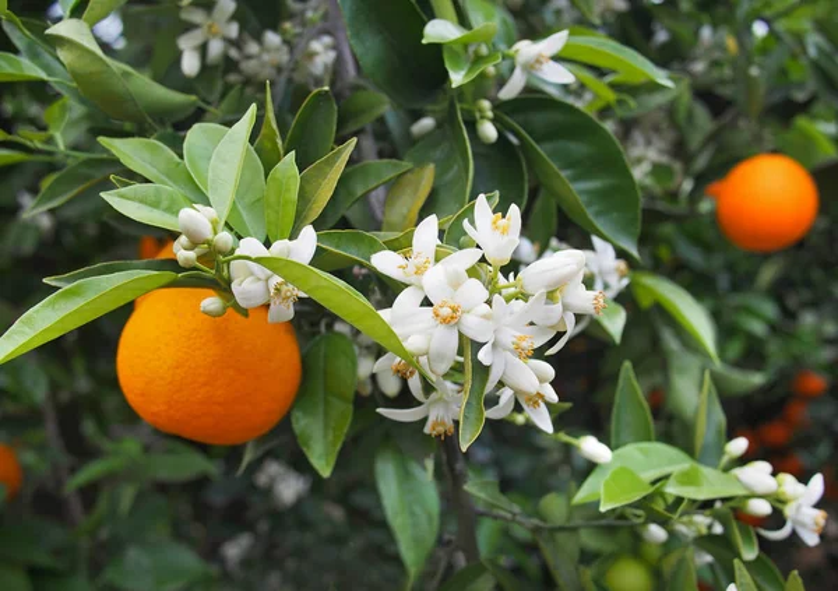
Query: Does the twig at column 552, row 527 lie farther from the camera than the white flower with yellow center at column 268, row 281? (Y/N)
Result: Y
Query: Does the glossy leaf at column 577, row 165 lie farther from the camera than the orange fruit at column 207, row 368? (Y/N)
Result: Y
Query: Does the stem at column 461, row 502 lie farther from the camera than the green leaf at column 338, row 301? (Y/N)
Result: Y
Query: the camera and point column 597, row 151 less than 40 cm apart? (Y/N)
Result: N
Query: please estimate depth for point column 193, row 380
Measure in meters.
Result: Around 0.499 m.
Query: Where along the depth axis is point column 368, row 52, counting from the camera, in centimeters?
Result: I'd estimate 55.5 cm.
